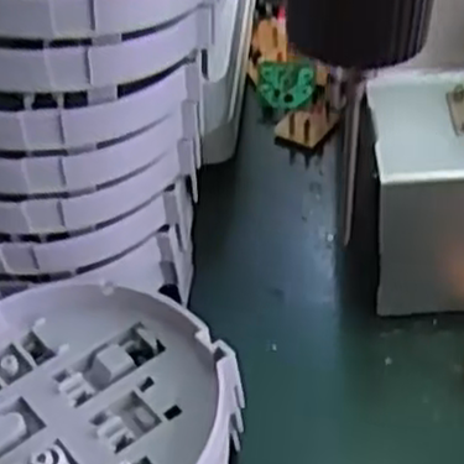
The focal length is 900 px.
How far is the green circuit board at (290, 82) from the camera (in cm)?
46.0
